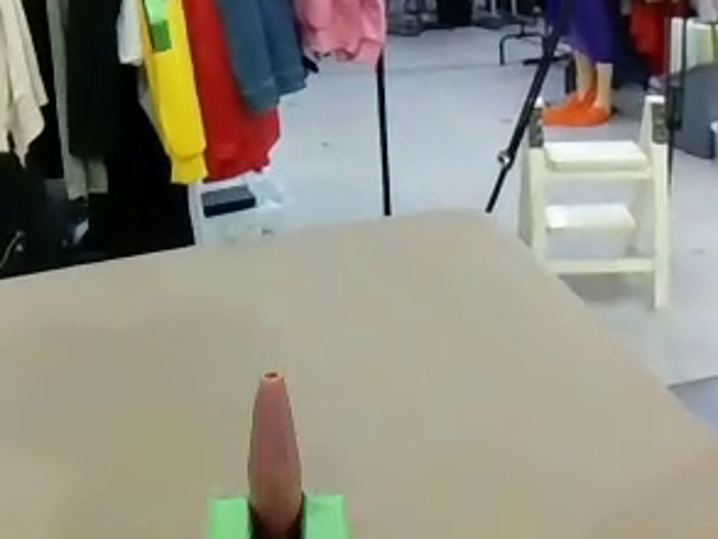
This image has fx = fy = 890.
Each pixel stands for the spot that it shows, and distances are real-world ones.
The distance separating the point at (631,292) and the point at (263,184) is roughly 161 centimeters.
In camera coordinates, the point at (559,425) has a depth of 55 centimeters.
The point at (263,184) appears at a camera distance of 365 centimeters.
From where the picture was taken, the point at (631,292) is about 274 centimeters away.
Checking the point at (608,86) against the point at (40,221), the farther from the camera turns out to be the point at (608,86).
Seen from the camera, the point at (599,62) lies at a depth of 439 centimeters.
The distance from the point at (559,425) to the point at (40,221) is 260 centimeters.
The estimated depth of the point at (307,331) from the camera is 68 centimeters.
